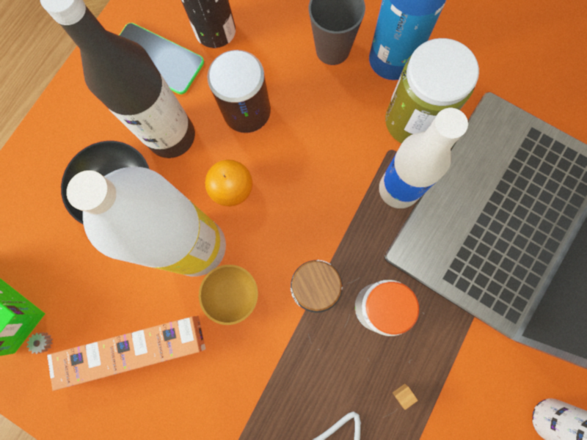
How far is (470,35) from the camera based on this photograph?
67.0cm

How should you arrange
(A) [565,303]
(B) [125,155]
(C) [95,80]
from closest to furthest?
(C) [95,80], (A) [565,303], (B) [125,155]

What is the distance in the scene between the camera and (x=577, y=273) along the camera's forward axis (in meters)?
0.547

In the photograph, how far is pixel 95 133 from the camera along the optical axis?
2.165 feet

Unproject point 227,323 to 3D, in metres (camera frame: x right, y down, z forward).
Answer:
(-0.089, 0.139, 0.572)

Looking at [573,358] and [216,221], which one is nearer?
[573,358]

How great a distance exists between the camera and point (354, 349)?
0.585m

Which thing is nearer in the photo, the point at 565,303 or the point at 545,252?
the point at 565,303

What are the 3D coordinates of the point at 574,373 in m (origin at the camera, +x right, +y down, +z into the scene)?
(0.375, 0.205, 0.569)

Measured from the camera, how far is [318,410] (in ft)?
1.874

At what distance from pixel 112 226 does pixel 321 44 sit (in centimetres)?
41.7

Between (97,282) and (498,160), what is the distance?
606 mm

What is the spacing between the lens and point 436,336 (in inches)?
23.00

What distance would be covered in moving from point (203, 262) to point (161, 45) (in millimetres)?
371

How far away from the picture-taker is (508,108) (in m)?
0.632

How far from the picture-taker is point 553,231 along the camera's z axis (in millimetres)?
593

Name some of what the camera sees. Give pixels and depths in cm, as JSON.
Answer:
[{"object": "bottle", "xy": [125, 81], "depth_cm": 45.0}, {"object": "laptop", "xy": [508, 230], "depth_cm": 59.6}, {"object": "cup", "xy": [335, 20], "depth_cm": 64.7}, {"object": "gear", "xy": [39, 342], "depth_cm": 60.1}]

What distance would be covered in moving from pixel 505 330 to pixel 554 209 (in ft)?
0.607
